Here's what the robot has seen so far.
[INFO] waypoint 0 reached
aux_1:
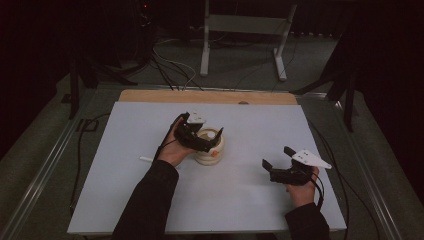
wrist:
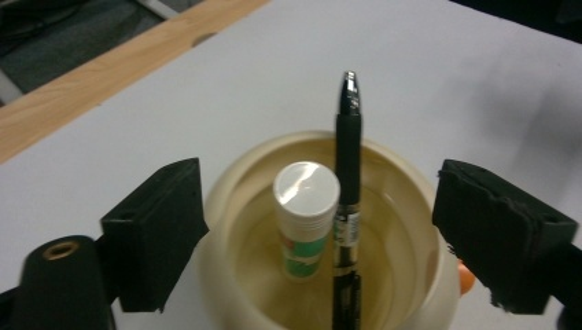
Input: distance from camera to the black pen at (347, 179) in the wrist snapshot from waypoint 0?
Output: 0.124m
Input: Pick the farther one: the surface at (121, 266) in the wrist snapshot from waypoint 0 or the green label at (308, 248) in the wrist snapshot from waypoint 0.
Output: the green label at (308, 248) in the wrist snapshot from waypoint 0
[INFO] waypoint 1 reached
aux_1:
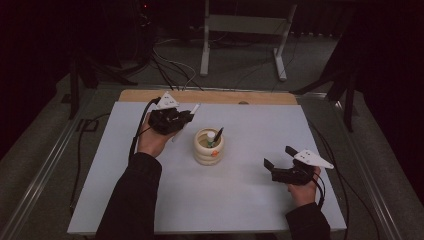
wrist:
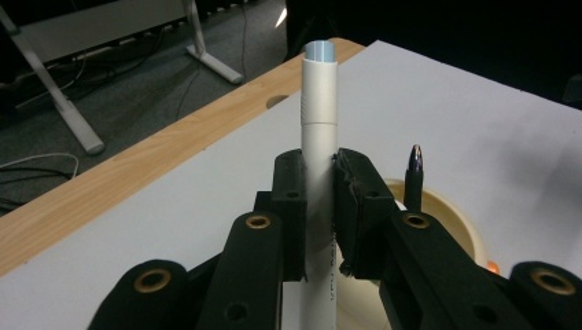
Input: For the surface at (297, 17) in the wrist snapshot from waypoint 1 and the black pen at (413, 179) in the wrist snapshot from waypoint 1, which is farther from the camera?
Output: the surface at (297, 17) in the wrist snapshot from waypoint 1
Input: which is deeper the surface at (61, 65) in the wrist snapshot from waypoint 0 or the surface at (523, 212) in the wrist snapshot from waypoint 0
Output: the surface at (61, 65) in the wrist snapshot from waypoint 0
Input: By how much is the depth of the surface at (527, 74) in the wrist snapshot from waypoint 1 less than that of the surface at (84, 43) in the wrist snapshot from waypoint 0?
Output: 0.701m
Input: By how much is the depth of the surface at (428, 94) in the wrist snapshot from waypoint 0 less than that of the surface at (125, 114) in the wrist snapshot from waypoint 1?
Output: 1.152m
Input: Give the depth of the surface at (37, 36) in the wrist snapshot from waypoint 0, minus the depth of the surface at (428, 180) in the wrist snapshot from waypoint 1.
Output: 1.058m
